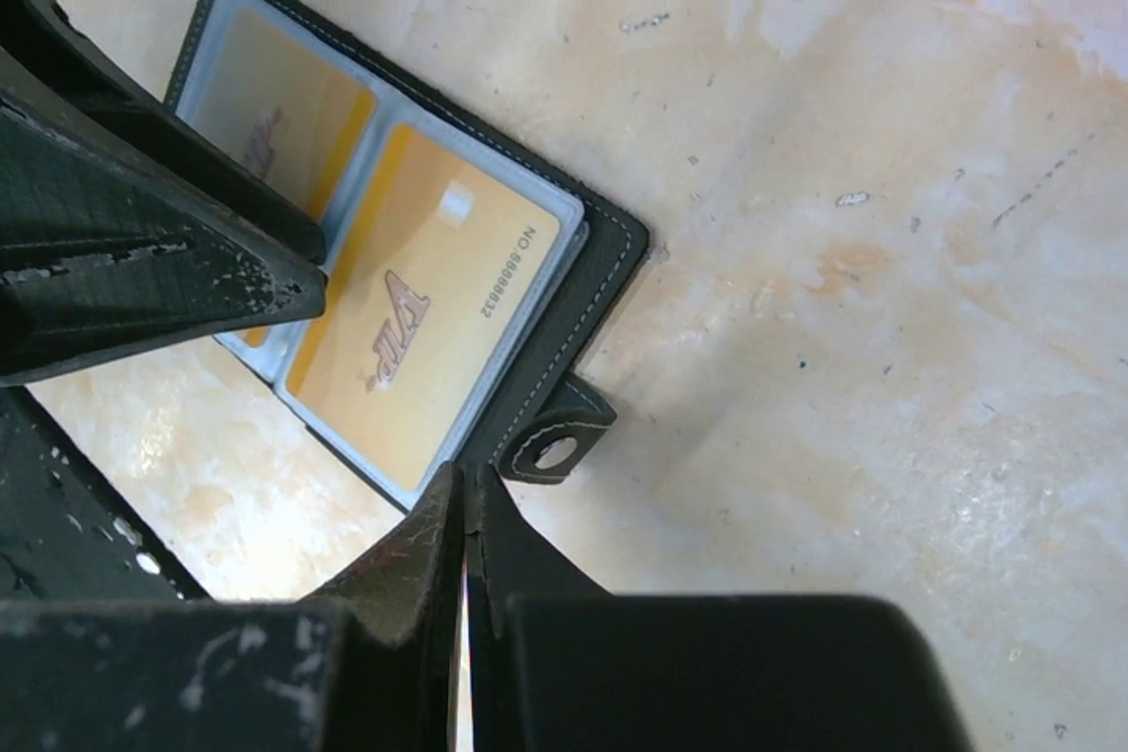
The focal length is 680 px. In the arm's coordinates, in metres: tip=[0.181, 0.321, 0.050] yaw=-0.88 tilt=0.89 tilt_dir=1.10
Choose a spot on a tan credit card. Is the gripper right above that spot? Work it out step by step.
Tan credit card: at (447, 243)
Spot straight below the gripper: (531, 448)
Error right in the picture: about -0.020 m
Error up in the picture: about 0.054 m
Picture right, in the arm's axes = (cos(yaw), sin(yaw)) = (cos(-0.88), sin(-0.88)) = (0.637, -0.771)
Picture up, in the arm's axes = (-sin(yaw), cos(yaw)) = (0.771, 0.637)
Move = error right * picture right + error up * picture up = -0.020 * (0.637, -0.771) + 0.054 * (0.771, 0.637) = (0.029, 0.050) m
Target = tip + move = (0.181, 0.321) + (0.029, 0.050) = (0.210, 0.371) m
Length of the move = sqrt(0.029^2 + 0.050^2) = 0.058 m
Lined up (within 0.02 m)? 0.058 >= 0.02, so no
